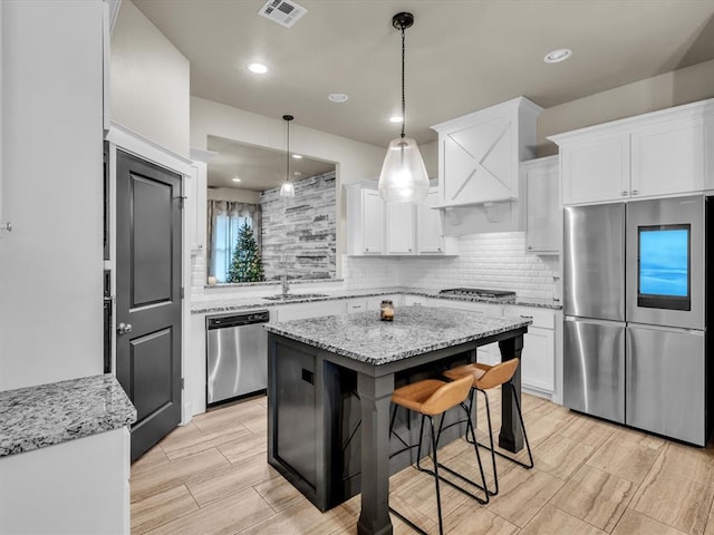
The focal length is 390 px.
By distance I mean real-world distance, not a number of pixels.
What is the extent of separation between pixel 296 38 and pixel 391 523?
318 centimetres

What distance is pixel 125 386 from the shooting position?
98.3 inches

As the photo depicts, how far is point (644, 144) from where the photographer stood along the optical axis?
3.02 metres

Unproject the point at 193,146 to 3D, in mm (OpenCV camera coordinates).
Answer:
(-1667, -1234, 4000)

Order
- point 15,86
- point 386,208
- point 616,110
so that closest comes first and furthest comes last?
point 15,86 < point 616,110 < point 386,208

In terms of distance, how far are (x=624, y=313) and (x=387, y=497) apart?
2.40 metres

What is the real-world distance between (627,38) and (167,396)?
4.37m

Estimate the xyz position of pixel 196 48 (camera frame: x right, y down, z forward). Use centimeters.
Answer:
(-124, -170, 304)

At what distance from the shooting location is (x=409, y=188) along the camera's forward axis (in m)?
2.57

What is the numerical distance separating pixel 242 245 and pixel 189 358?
524 centimetres

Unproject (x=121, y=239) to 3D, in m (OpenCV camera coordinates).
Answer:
(-1.46, -0.18, 2.43)

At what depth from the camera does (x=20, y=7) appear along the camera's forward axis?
128 centimetres

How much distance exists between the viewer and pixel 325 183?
674 cm

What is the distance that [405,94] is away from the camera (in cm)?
392

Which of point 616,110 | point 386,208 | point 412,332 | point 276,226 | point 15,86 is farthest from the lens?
point 276,226

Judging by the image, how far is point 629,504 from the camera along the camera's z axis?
214 cm

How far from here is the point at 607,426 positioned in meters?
3.16

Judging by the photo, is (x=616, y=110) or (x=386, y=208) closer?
(x=616, y=110)

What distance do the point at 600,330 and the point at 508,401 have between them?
1156 mm

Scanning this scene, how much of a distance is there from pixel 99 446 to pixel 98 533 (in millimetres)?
230

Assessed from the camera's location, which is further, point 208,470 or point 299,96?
point 299,96

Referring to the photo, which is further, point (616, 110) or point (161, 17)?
point (616, 110)

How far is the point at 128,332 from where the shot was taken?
250 cm
